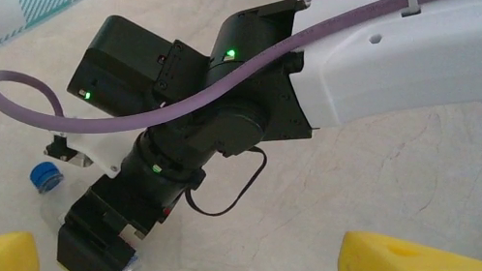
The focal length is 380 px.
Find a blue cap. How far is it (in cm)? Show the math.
Position in the image: (45, 175)
Opposite edges: (34, 185), (57, 167)
Size in pixels = sqrt((57 - 34)**2 + (185 - 167)**2) = 29 px
Physical size ~ 3.2 cm
Depth = focal length * physical size / size in pixels = 380 * 3.2 / 29 = 41.9 cm
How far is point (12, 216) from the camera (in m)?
0.42
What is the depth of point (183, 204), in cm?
44.5
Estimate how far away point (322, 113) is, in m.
0.21
